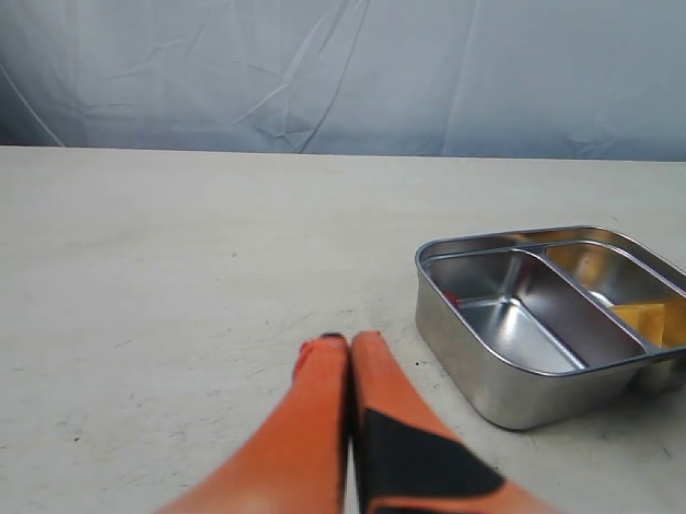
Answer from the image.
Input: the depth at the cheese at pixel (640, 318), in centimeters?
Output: 41.2
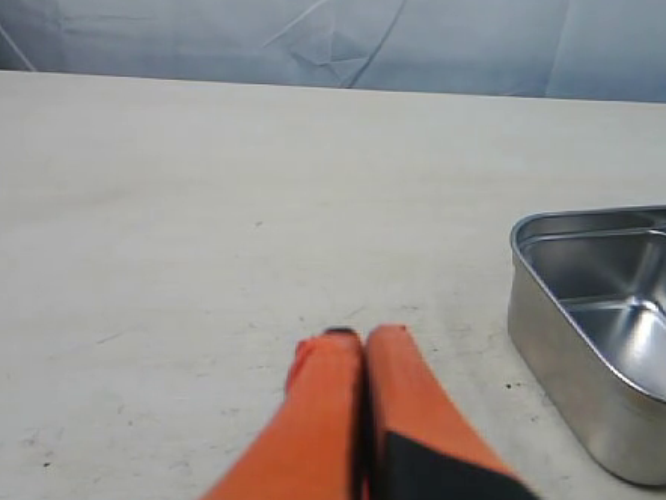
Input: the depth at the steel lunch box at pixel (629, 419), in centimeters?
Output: 32.3
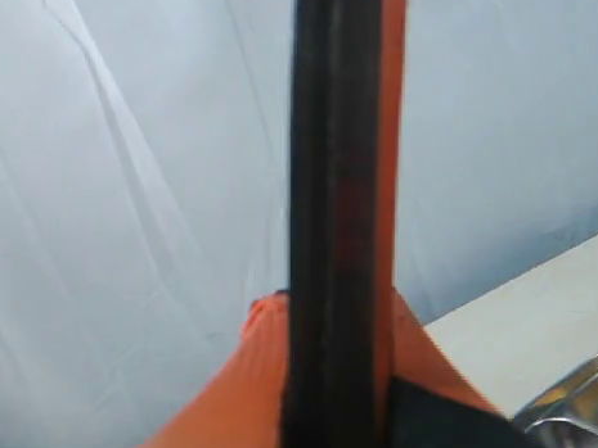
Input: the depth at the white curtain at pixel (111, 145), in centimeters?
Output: 72.5
